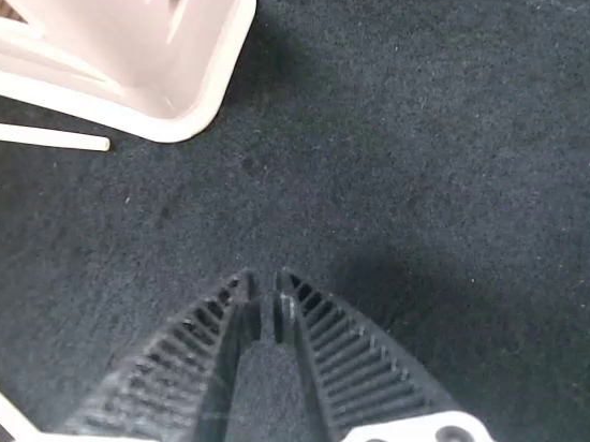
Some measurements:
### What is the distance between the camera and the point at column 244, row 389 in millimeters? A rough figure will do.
About 154 mm.

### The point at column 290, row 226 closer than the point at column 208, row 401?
No.

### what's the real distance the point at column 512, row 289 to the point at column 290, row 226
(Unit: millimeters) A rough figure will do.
About 74 mm.

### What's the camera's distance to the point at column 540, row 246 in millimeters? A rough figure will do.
About 154 mm.

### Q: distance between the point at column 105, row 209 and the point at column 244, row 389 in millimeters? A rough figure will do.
About 78 mm.

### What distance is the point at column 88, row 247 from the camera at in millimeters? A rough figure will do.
About 170 mm.

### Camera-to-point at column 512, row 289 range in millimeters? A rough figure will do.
About 152 mm.

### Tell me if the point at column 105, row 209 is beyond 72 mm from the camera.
Yes.

